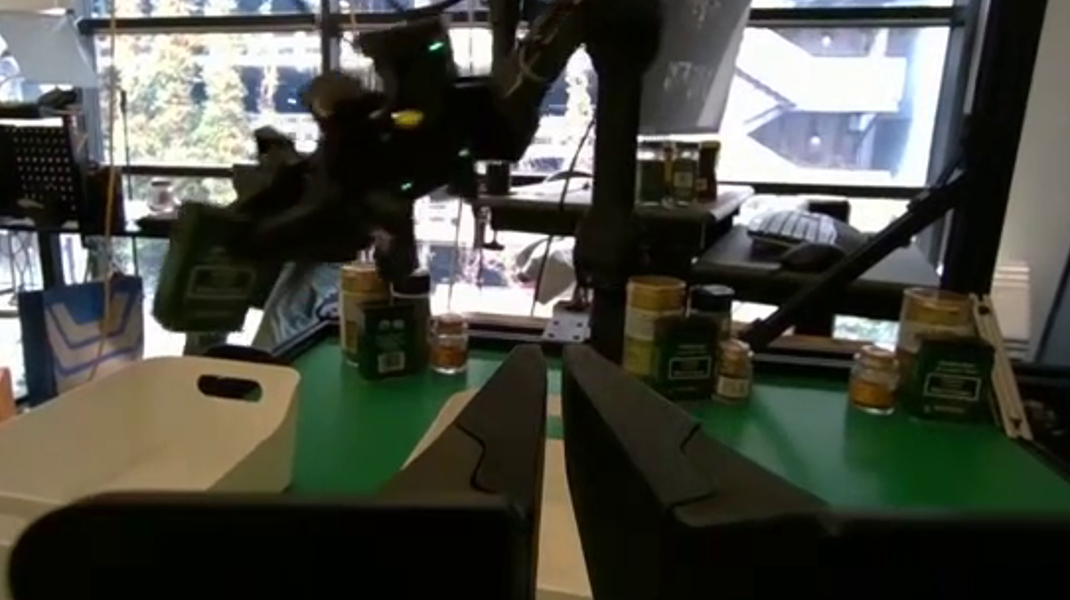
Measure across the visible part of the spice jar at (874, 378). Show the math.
True size ≈ 6.3 cm
Opposite edges: (868, 410), (880, 348)
Size in pixels = sqrt((880 - 868)^2 + (410 - 348)^2) = 63 px
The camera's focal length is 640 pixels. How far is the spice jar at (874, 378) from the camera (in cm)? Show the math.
Depth = focal length * true size / size in pixels = 640 * 6.3 / 63 = 64.0 cm
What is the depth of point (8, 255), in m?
3.414
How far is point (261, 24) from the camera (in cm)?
311.5
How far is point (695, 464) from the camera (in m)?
0.065
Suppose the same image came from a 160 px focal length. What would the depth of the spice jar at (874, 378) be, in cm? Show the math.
Depth = focal length * true size / size in pixels = 160 * 6.3 / 63 = 16.0 cm
